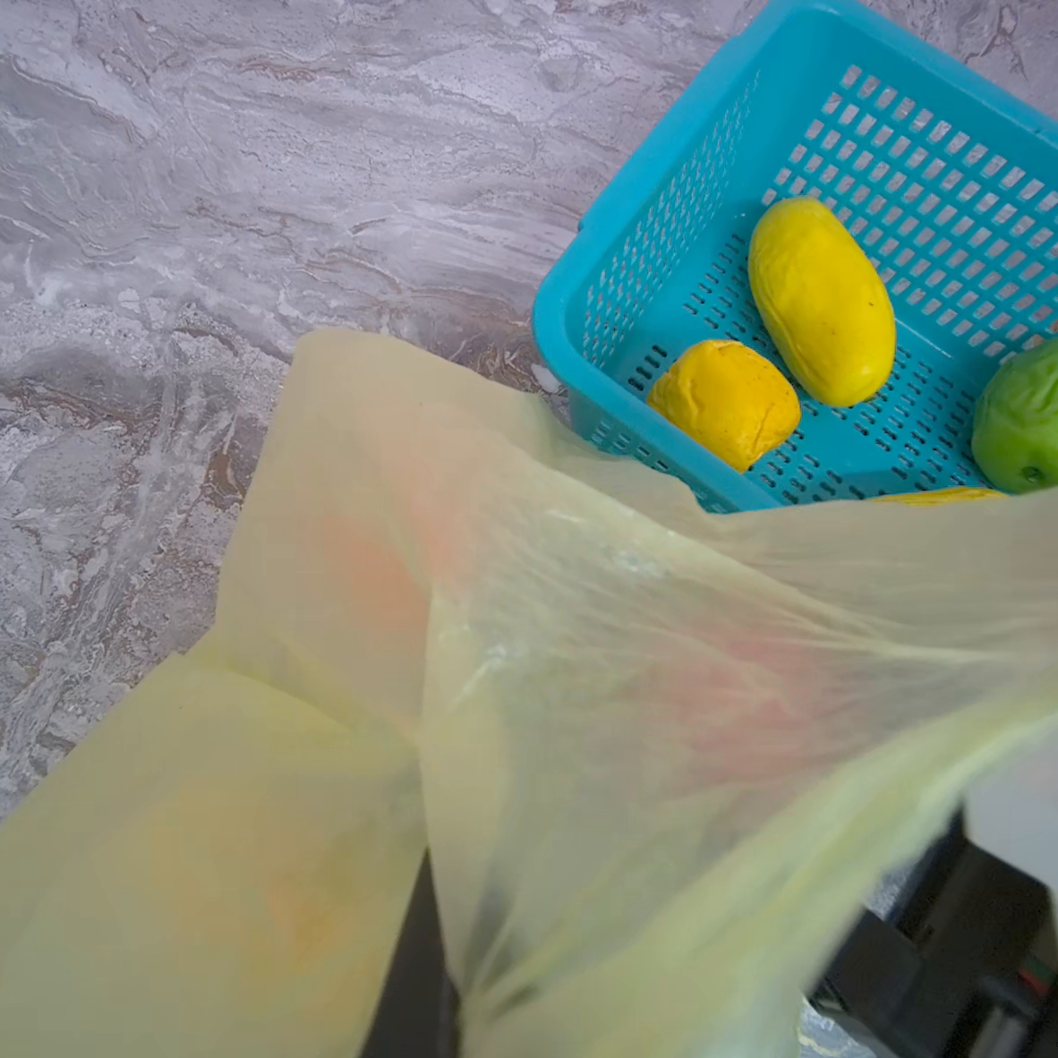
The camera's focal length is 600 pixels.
Q1. Can u tell how long the yellow oval fruit located at (x=822, y=300) is
No need to be exact. Write numbers in words.
A1. one hundred fifteen millimetres

Q2. I'd like the distance from the camera to the teal basket. No need to be exact. Write numbers in words.
A2. three hundred twenty-one millimetres

Q3. What distance is the yellow oval fruit located at (x=822, y=300) from the camera at? No need to be exact. Write numbers in words.
A3. three hundred twenty-two millimetres

